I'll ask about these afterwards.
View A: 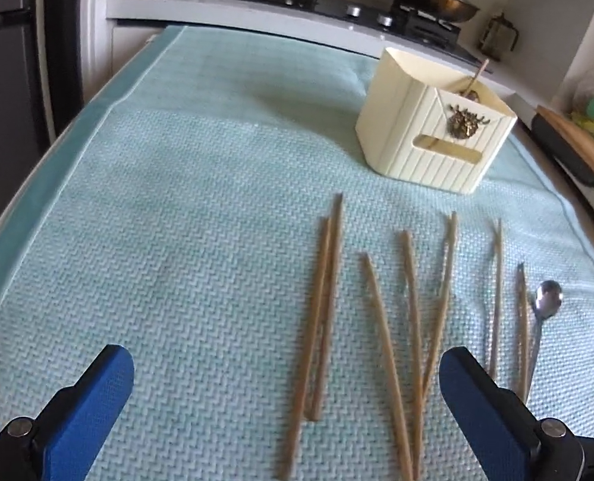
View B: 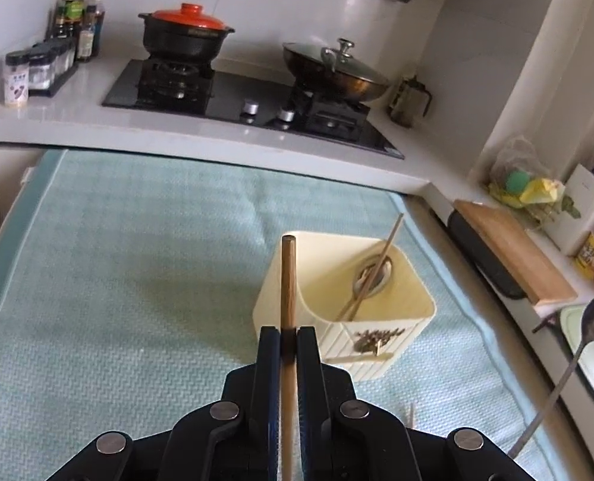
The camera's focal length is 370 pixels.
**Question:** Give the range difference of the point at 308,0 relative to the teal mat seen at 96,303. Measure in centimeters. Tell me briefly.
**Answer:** 64.8 cm more distance.

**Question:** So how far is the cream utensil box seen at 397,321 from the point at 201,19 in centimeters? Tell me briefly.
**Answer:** Around 80.0 cm.

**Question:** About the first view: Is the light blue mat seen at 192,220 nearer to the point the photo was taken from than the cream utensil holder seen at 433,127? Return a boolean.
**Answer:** True

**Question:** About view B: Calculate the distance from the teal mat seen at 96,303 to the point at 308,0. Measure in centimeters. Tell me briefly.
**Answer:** Close to 112.0 cm.

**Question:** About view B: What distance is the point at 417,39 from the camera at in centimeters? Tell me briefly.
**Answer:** The depth is 119.9 cm.

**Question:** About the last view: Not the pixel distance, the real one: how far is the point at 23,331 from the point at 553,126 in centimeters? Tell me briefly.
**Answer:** My estimate is 133.2 cm.

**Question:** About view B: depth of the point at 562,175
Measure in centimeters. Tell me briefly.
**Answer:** 89.0 cm from the camera.

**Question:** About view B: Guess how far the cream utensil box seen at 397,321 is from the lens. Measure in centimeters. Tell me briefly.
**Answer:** That's 34.3 cm.

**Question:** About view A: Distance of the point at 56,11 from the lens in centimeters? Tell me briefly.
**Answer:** I'd say 55.7 cm.

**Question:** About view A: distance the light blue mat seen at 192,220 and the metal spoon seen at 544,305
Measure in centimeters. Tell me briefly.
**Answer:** 36.5 cm

